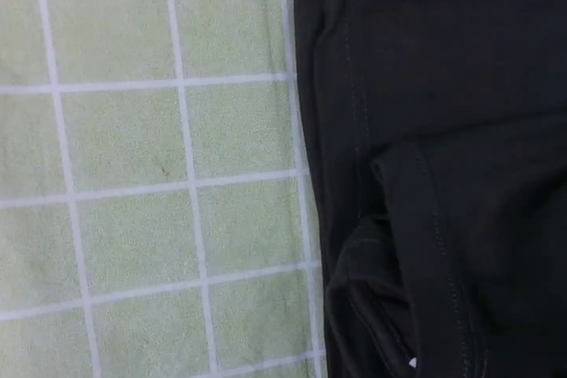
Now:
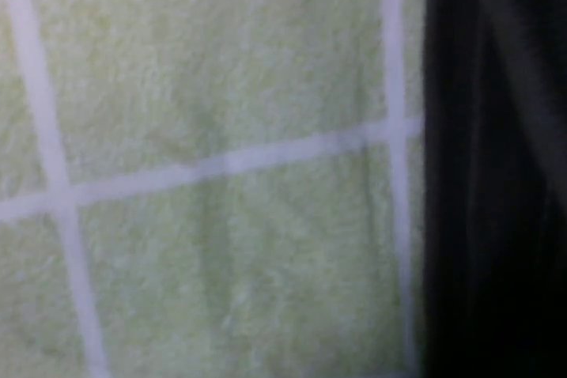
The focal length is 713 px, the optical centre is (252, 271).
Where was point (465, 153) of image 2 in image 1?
[338, 368]
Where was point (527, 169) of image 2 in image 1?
[360, 373]
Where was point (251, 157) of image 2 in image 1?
[270, 369]
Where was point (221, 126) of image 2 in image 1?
[261, 360]
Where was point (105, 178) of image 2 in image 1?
[228, 376]
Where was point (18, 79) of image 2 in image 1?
[208, 349]
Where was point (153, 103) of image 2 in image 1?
[242, 354]
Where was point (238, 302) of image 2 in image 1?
out of view
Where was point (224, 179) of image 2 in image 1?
[262, 376]
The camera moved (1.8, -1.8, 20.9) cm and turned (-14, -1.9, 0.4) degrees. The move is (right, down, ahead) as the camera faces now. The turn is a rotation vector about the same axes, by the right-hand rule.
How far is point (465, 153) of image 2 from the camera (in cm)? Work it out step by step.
In image 1: (338, 368)
Lens distortion: small
Corrected for the turn = (338, 368) rotated by (14, 1.9, -0.4) degrees = (362, 192)
Shift in x = 362 − 465 = -103 px
Pixels from centre = 362 − 252 = 110 px
Depth = (focal length × move right − pixels from centre × move ahead) / shift = (713 × 1.8 − 110 × 20.9) / (-103) = (1283.4 − 2299) / (-103) = -1015.6 / (-103) = 9.9 cm
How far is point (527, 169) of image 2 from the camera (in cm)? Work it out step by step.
In image 1: (360, 373)
Lens distortion: small
Corrected for the turn = (360, 373) rotated by (14, 1.9, -0.4) degrees = (384, 197)
Shift in x = 384 − 527 = -143 px
Pixels from centre = 384 − 252 = 132 px
Depth = (focal length × move right − pixels from centre × move ahead) / shift = (713 × 1.8 − 132 × 20.9) / (-143) = (1283.4 − 2758.8) / (-143) = -1475.4 / (-143) = 10.3 cm
